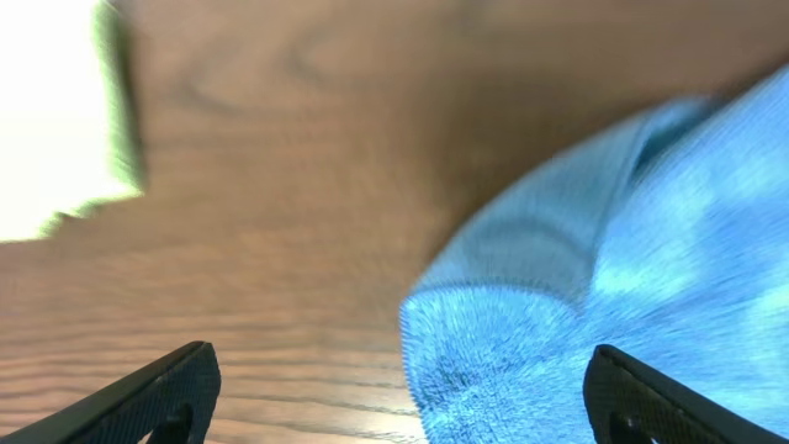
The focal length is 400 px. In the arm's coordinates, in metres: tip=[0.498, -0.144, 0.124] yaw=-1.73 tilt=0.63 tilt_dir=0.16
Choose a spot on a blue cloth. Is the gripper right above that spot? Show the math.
Blue cloth: at (623, 253)
Going straight down, the gripper lands at: (444, 318)
Offset right in the image: about 0.088 m
Offset up in the image: about 0.033 m
Image right, in the arm's axes = (cos(yaw), sin(yaw)) = (cos(-1.73), sin(-1.73)) = (-0.159, -0.987)
Image up, in the arm's axes = (-sin(yaw), cos(yaw)) = (0.987, -0.159)
Move = offset right * image right + offset up * image up = 0.088 * (-0.159, -0.987) + 0.033 * (0.987, -0.159) = (0.019, -0.092) m
Goal = tip + move = (0.498, -0.144) + (0.019, -0.092) = (0.517, -0.236) m
Length of the move = sqrt(0.019^2 + (-0.092)^2) = 0.094 m
Lined up (within 0.02 m)? 0.094 >= 0.02, so no
